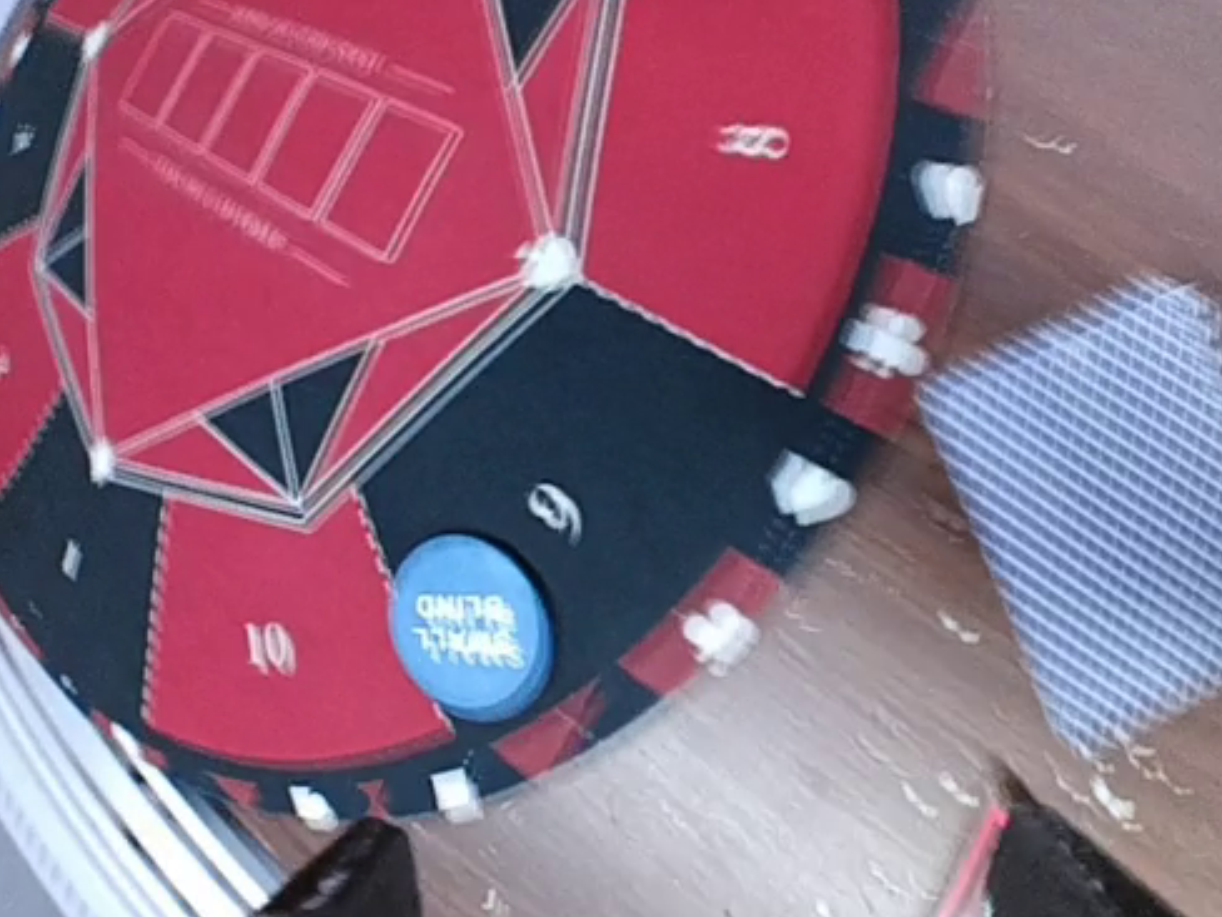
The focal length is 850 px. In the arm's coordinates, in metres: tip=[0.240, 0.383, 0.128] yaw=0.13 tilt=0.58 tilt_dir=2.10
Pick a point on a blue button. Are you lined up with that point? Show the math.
Blue button: pixel (469, 622)
Going straight down, the gripper lands at: (816, 687)
Gap right in the picture ≈ -0.093 m
Gap up in the picture ≈ 0.015 m
Picture right, in the arm's axes = (cos(yaw), sin(yaw)) = (cos(0.13), sin(0.13)) = (0.992, 0.130)
Picture up, in the arm's axes = (-sin(yaw), cos(yaw)) = (-0.130, 0.992)
Move = gap right × picture right + gap up × picture up = -0.093 × (0.992, 0.130) + 0.015 × (-0.130, 0.992) = (-0.094, 0.003) m
New position = tip + move = (0.240, 0.383) + (-0.094, 0.003) = (0.146, 0.386) m
Distance to move = √((-0.094)² + 0.003²) = 0.094 m
Lined up (within 0.02 m)? 0.094 ≥ 0.02, so no
